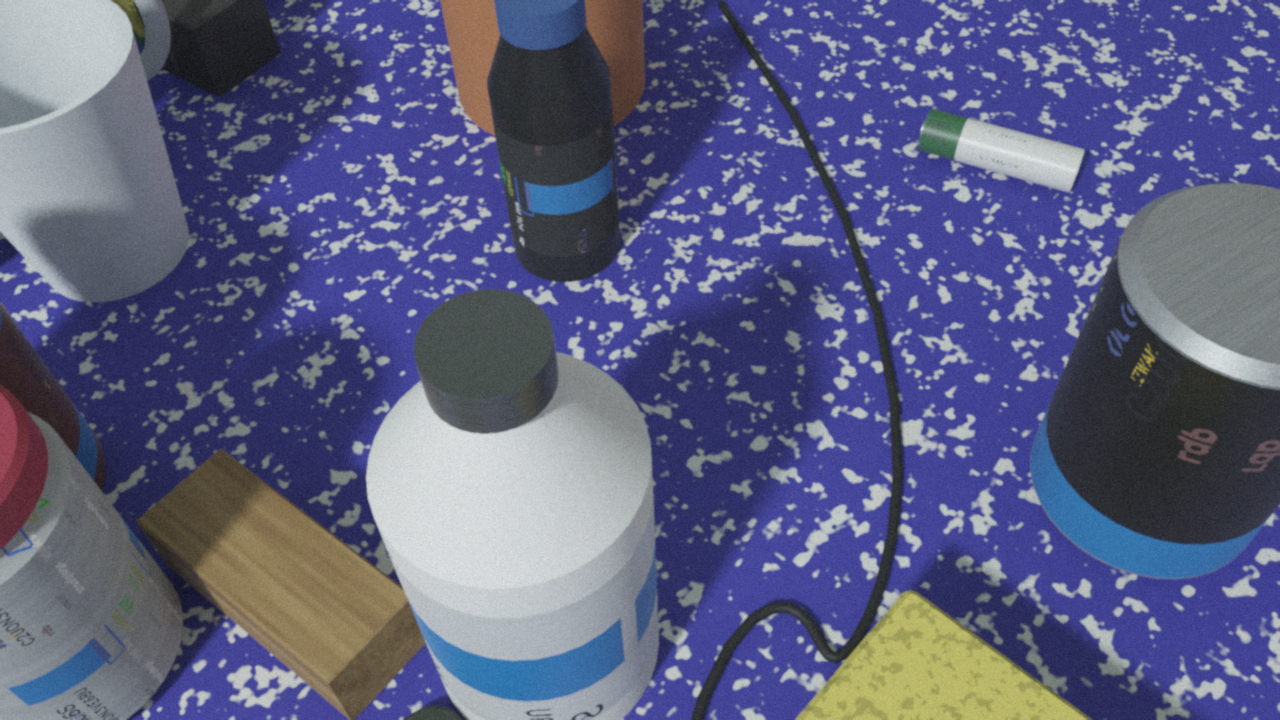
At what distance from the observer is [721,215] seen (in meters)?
0.48

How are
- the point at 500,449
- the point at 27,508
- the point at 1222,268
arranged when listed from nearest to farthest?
the point at 500,449
the point at 27,508
the point at 1222,268

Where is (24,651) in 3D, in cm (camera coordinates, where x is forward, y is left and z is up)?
(30.0, 16.1, -7.6)

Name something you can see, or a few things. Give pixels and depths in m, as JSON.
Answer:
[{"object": "bottle", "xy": [520, 517], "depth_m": 0.256}]

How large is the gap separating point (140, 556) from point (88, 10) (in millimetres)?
214

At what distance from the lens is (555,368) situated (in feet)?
0.82

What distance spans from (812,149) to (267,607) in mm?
293

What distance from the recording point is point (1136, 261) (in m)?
0.31

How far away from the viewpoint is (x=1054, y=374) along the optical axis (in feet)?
1.39

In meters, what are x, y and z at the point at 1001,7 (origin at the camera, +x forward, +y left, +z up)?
(0.561, -0.176, 0.172)

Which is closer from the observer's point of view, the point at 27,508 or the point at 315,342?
the point at 27,508

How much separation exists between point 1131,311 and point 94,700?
0.31 m

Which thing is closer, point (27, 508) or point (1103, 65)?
point (27, 508)

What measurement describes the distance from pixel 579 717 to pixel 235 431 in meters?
0.17

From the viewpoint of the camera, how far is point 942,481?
1.301 ft

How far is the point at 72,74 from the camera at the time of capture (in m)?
0.45

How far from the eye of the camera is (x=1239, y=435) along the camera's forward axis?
30.5 cm

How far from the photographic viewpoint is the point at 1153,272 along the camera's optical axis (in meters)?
0.31
